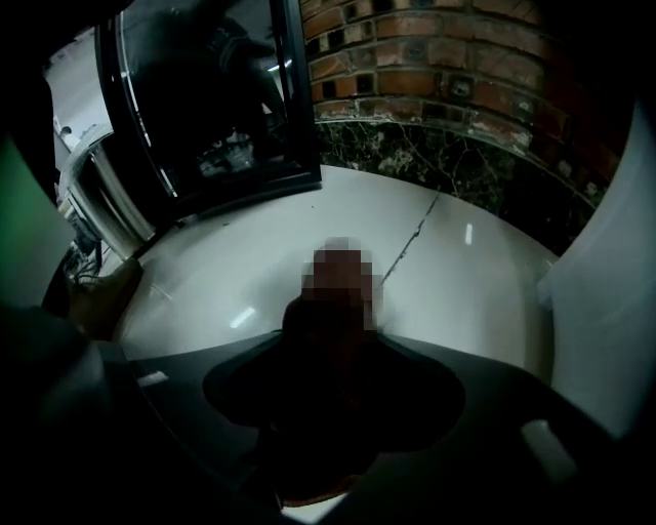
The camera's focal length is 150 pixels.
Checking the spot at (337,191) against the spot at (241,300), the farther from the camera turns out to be the spot at (337,191).
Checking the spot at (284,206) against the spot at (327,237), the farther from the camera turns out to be the spot at (284,206).
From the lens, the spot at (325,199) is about 26.9 centimetres away.
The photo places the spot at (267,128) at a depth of 21.0 centimetres.
